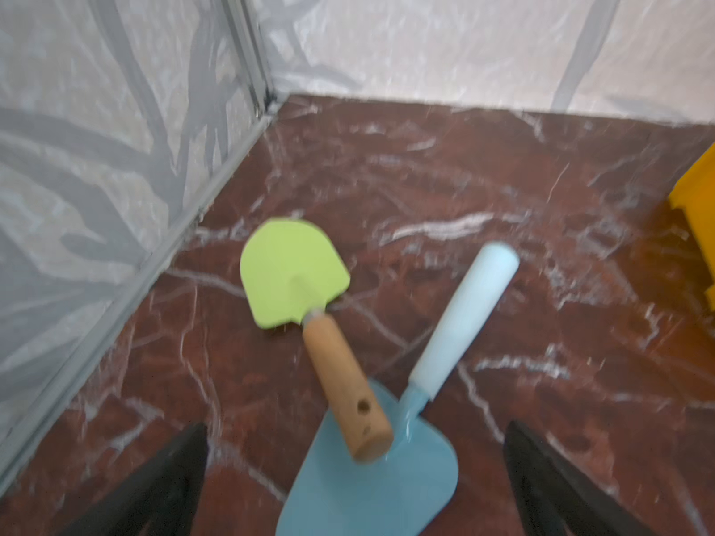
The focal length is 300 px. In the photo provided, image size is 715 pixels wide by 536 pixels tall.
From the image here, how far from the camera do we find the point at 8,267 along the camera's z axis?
0.705 feet

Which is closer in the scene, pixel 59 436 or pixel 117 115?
pixel 59 436

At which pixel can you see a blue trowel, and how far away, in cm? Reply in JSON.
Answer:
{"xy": [373, 487], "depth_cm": 14.3}

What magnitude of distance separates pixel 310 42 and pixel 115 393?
0.404 m

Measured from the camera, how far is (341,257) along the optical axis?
9.51 inches

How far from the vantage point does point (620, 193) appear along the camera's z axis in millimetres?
262

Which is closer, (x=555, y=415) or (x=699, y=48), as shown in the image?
(x=555, y=415)

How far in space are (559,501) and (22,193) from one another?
341 mm

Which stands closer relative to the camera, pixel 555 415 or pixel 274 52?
pixel 555 415

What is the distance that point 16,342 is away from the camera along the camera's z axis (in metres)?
0.226

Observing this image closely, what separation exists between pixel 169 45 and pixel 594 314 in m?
0.439

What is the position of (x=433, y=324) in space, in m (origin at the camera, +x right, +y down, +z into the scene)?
(0.051, 0.036, 0.205)

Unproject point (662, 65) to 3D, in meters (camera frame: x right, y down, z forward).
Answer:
(0.311, -0.194, 0.309)

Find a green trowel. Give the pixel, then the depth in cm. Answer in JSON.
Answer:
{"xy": [294, 271], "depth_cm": 22.8}

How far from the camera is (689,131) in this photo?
0.301 metres

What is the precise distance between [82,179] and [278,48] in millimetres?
279

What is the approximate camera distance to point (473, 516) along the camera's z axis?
149mm

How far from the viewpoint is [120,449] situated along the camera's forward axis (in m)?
0.174

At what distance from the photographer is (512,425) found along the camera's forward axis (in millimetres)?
92
